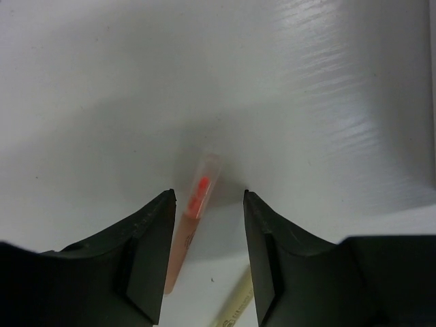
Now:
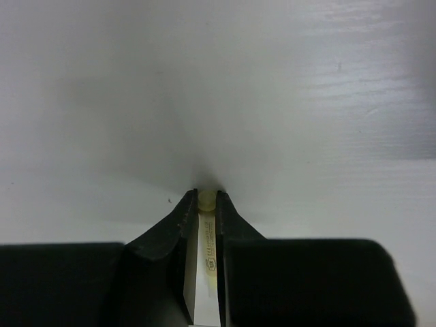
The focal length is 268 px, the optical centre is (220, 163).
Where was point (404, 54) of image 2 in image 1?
[348, 145]
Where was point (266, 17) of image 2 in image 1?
[249, 144]
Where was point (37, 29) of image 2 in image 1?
[108, 179]
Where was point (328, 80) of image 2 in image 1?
[303, 171]
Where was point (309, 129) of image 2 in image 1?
[303, 205]
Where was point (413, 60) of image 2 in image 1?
[357, 148]
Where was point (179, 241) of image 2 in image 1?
on the gripper
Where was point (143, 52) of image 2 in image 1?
[175, 179]
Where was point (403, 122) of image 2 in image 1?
[371, 186]
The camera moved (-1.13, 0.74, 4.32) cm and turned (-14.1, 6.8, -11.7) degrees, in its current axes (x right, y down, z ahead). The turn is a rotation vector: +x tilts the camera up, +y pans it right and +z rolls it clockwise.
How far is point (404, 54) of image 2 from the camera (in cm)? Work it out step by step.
Same point in image 1: (348, 145)
Lens distortion: small
Corrected for the turn = (348, 145) rotated by (14.1, -6.8, 11.7) degrees = (322, 103)
Parallax in x = 322 - 404 = -82 px
Pixels from centre = 322 - 220 = 102 px
Depth = (focal length · move right - pixels from centre · move ahead) / parallax = (268 · (-1.13) - 102 · 4.32) / (-82) = (-302.84 - 440.64) / (-82) = -743.48 / (-82) = 9.1 cm
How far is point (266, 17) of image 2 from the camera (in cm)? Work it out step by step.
Same point in image 1: (249, 144)
Lens distortion: small
Corrected for the turn = (249, 144) rotated by (14.1, -6.8, 11.7) degrees = (228, 79)
Parallax in y = 79 - 17 = 62 px
Pixels from centre = 79 - 163 = -84 px
Depth = (focal length · move down - pixels from centre · move ahead) / parallax = (268 · 0.74 - (-84) · 4.32) / 62 = (198.32 - (-362.88)) / 62 = 561.2 / 62 = 9.1 cm
